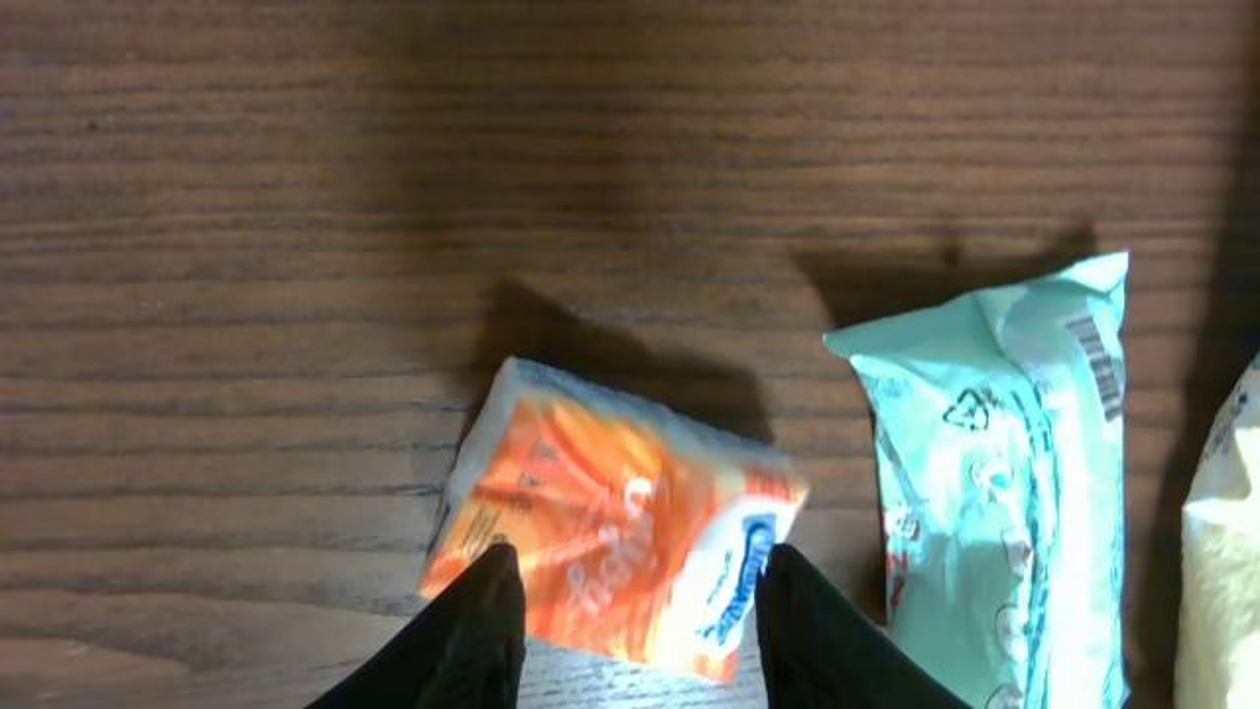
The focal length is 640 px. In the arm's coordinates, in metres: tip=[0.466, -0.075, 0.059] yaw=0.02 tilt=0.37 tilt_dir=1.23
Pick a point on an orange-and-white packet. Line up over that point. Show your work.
Orange-and-white packet: pixel (640, 503)
Spot straight below the gripper: (607, 502)
Gap right in the image ≈ 0.007 m
Gap up in the image ≈ 0.000 m
Image right, in the arm's axes = (cos(yaw), sin(yaw)) = (cos(0.02), sin(0.02)) = (1.000, 0.020)
Image up, in the arm's axes = (-sin(yaw), cos(yaw)) = (-0.020, 1.000)
Move = gap right × image right + gap up × image up = 0.007 × (1.000, 0.020) + 0.000 × (-0.020, 1.000) = (0.007, 0.000) m
Target = tip + move = (0.466, -0.075) + (0.007, 0.000) = (0.473, -0.075) m
Length of the move = √(0.007² + 0.000²) = 0.007 m
Lined up before moving (within 0.02 m)? 0.007 < 0.02, so yes
